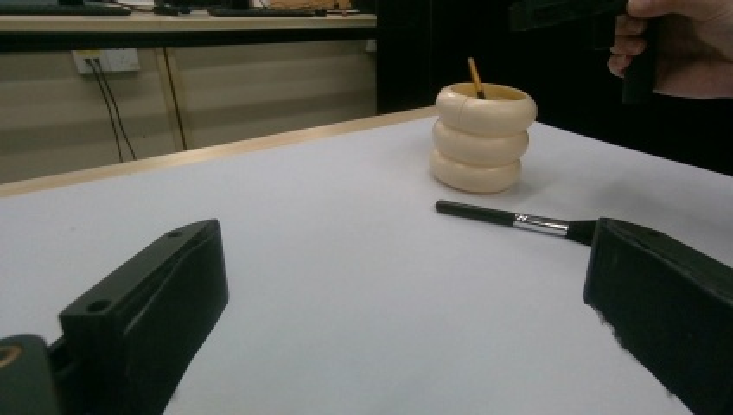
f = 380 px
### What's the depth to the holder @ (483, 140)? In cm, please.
~37 centimetres

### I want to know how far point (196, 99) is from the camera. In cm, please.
~144 centimetres

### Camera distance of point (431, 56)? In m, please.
~1.55 metres

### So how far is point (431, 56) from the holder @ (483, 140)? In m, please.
~1.32 metres

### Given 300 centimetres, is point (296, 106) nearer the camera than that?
Yes

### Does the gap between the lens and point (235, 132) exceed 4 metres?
No

